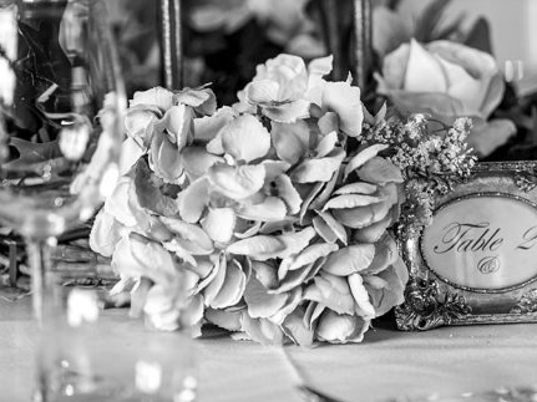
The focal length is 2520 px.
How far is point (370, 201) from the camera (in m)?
1.348
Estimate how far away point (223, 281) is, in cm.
135.9
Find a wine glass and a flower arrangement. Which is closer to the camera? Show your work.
Wine glass: at (39, 135), depth: about 119.9 cm
Flower arrangement: at (257, 210), depth: about 132.8 cm
Compare the depths: 119.9 < 132.8
Closer: wine glass
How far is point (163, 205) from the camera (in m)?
1.341
